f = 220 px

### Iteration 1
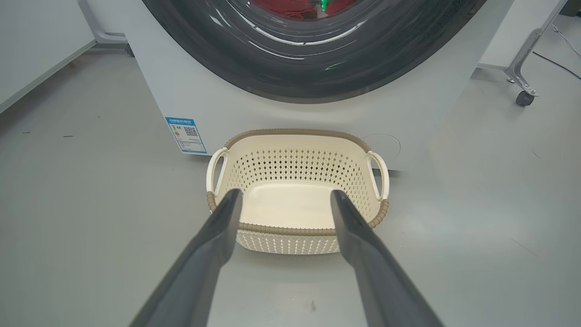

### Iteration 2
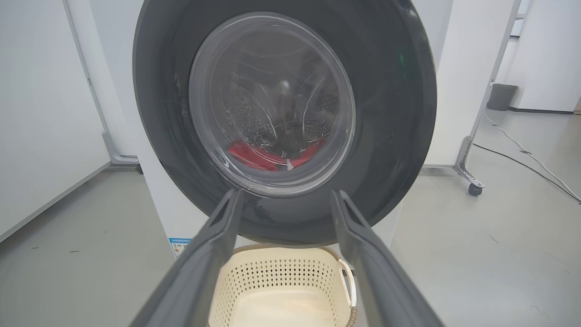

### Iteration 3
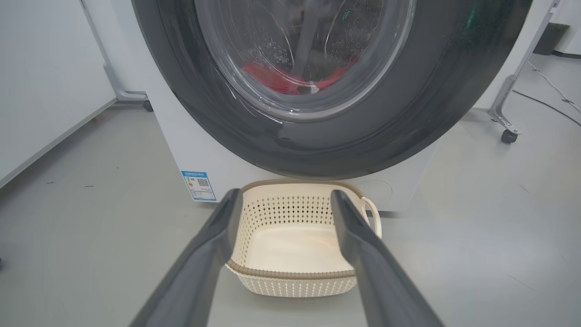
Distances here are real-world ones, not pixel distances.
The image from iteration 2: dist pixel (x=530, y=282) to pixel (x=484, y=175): 0.750 m
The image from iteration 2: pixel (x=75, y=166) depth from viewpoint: 0.937 m
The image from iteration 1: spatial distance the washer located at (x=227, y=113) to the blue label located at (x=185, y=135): 0.135 m
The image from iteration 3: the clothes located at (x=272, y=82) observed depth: 0.424 m
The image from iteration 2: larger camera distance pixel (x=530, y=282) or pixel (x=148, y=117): pixel (x=530, y=282)
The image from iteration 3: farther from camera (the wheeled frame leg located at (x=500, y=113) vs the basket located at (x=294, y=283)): the wheeled frame leg
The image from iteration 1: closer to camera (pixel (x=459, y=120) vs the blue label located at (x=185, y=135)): the blue label located at (x=185, y=135)
